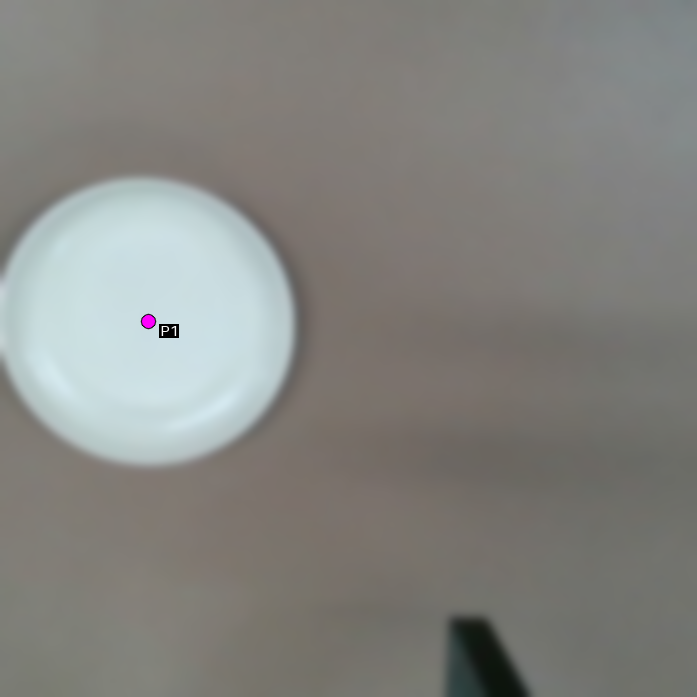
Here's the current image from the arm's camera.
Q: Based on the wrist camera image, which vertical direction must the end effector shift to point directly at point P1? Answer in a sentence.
Pointing the TCP at point P1 means moving it in the image up.
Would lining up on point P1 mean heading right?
no
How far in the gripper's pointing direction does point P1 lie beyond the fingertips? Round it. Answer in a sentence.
The fingertips would come level with point P1 after a forward move of 40 cm.
